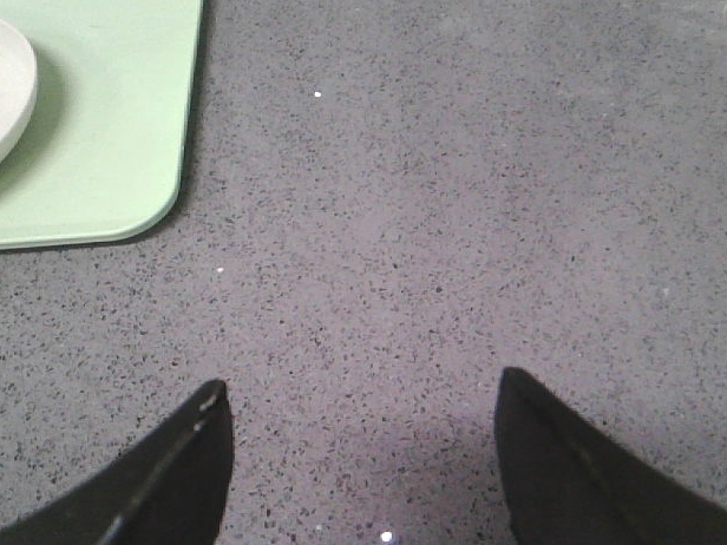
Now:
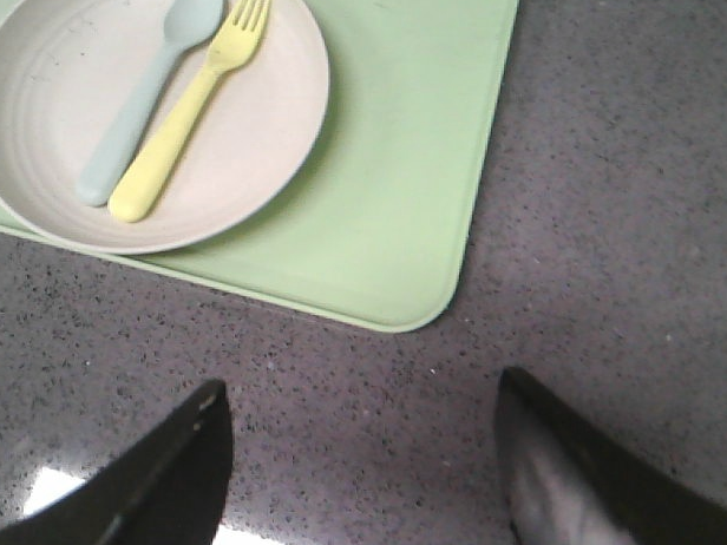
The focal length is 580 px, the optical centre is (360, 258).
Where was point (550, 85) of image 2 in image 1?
[244, 44]
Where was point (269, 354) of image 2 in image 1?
[15, 294]
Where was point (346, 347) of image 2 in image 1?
[90, 266]
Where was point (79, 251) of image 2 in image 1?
out of view
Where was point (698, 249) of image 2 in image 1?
[381, 116]
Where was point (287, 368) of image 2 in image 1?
[34, 300]
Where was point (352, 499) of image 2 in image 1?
[109, 384]
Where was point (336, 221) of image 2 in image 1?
[70, 175]
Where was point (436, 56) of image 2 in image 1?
[145, 46]
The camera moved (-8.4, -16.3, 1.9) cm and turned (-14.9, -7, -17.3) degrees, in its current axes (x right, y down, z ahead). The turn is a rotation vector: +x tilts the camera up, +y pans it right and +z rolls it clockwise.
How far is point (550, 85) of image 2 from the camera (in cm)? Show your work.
Same point in image 1: (244, 44)
Lens distortion: small
Corrected for the turn = (244, 44) rotated by (14.9, 7, 17.3) degrees = (407, -164)
Disparity in y = -164 - 85 = -249 px
Pixels from centre = -164 - 258 = -422 px
Depth = (focal length · move down - pixels from centre · move ahead) / disparity = (580 · (-16.3) - (-422) · 1.9) / (-249) = (-9454 - (-801.8)) / (-249) = -8652.2 / (-249) = 34.7 cm
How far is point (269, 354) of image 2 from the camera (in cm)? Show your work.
Same point in image 1: (15, 294)
Lens distortion: small
Corrected for the turn = (15, 294) rotated by (14.9, 7, 17.3) degrees = (120, 53)
Disparity in y = 53 - 354 = -301 px
Pixels from centre = 53 - 258 = -205 px
Depth = (focal length · move down - pixels from centre · move ahead) / disparity = (580 · (-16.3) - (-205) · 1.9) / (-301) = (-9454 - (-389.5)) / (-301) = -9064.5 / (-301) = 30.1 cm
